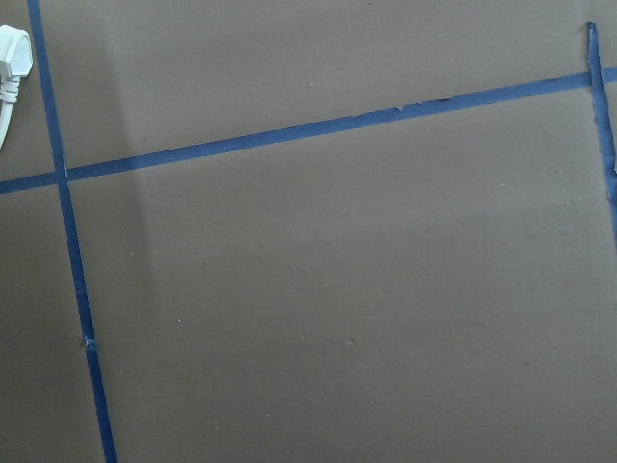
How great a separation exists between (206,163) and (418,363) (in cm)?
21.9

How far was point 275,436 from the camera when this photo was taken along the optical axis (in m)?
0.344

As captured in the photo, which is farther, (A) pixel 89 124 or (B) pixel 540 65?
(A) pixel 89 124

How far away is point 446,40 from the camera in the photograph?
12.68 inches

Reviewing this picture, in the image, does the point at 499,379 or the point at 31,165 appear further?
the point at 31,165

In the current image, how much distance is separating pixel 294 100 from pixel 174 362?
0.222 m

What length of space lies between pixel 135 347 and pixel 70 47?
0.800 ft

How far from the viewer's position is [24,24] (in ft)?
1.178

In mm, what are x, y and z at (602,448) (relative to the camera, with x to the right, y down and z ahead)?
(208, 152, 316)

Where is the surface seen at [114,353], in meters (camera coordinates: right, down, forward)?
(-0.156, 0.095, 0.358)

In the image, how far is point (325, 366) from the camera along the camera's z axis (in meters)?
0.338

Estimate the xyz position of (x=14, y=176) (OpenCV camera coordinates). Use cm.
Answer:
(-23.9, -4.7, 36.4)

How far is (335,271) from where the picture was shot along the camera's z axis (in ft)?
1.101

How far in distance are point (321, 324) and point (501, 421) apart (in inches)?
5.79

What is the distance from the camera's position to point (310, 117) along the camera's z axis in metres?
0.335

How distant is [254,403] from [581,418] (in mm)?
238

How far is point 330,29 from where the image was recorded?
13.05 inches

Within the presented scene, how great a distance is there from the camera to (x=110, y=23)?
0.351 m

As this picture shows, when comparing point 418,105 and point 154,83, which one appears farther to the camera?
point 154,83

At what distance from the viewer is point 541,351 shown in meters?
0.320

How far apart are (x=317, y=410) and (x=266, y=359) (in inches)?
2.14
